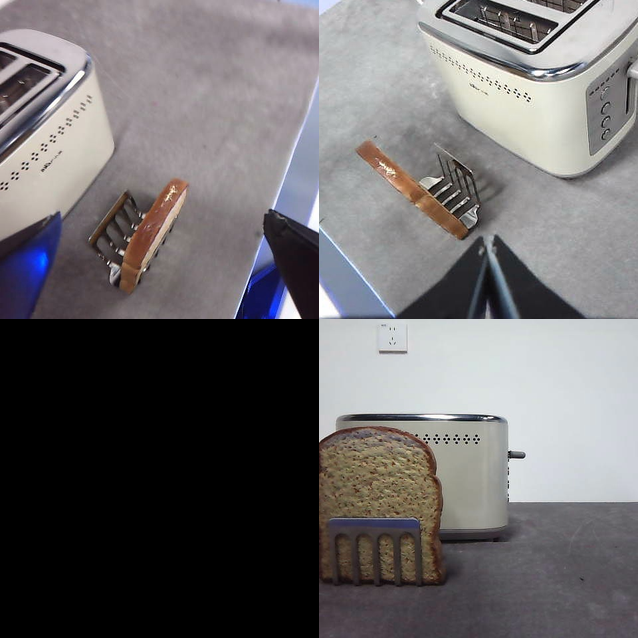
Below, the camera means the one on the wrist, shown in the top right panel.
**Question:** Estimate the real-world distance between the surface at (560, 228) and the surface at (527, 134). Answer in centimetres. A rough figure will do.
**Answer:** Straight line: 12 centimetres.

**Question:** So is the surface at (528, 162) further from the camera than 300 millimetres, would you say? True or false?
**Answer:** true

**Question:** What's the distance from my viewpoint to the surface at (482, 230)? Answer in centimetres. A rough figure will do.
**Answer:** About 46 centimetres.

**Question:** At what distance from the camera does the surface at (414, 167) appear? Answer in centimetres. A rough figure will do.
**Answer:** That's 56 centimetres.

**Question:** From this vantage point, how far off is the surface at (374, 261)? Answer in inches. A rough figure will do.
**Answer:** It's about 19 inches away.

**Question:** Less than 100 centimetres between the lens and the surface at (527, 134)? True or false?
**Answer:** true

